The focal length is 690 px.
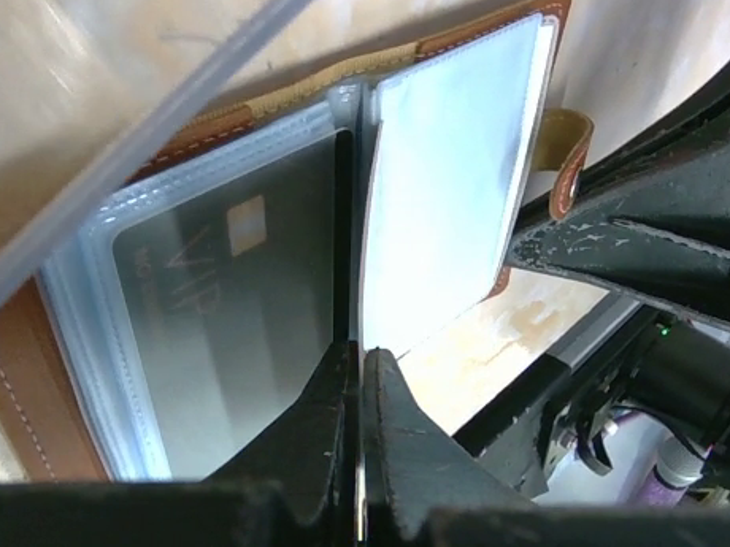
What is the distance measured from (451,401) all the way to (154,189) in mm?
188

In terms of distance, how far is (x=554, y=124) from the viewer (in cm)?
20.3

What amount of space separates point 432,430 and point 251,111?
68mm

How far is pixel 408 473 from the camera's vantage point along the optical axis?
0.080 metres

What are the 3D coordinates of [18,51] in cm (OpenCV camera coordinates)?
(-4.9, -3.1, 9.5)

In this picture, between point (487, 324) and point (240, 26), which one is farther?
point (487, 324)

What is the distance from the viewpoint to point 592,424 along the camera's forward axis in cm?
39.5

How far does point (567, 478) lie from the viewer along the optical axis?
18.20 inches

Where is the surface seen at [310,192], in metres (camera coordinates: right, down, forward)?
(-0.012, -0.017, 0.144)

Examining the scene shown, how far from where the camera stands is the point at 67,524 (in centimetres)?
3.2

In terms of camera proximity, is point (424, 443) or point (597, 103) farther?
point (597, 103)

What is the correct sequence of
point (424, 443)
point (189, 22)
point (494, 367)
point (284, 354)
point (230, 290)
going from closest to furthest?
point (424, 443), point (189, 22), point (230, 290), point (284, 354), point (494, 367)

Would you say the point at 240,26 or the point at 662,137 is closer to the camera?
the point at 240,26

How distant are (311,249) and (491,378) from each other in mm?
166

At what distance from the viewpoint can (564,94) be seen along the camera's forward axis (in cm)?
21.6

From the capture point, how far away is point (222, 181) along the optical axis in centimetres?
12.6

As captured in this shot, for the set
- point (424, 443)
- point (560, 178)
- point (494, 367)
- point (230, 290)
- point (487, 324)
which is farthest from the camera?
point (494, 367)

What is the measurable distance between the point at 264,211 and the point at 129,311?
0.032 m

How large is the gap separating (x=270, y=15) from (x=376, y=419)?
7.4 cm

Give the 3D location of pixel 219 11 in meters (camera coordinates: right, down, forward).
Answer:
(-0.024, -0.044, 0.115)

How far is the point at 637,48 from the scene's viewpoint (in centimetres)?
23.8

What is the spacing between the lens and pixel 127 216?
0.116 metres

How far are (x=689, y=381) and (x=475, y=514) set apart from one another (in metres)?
0.404
